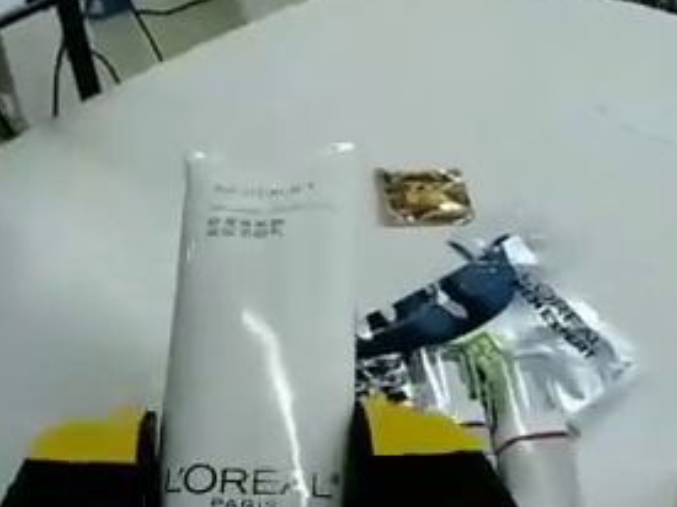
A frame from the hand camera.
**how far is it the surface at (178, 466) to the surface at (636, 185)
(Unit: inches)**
~15.4 in

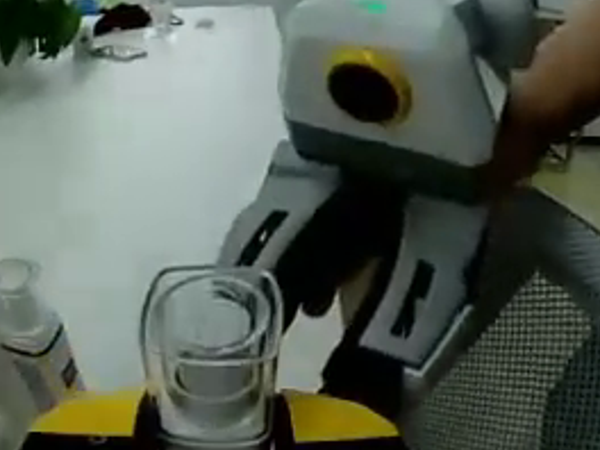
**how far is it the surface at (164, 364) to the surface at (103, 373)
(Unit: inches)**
~9.9 in

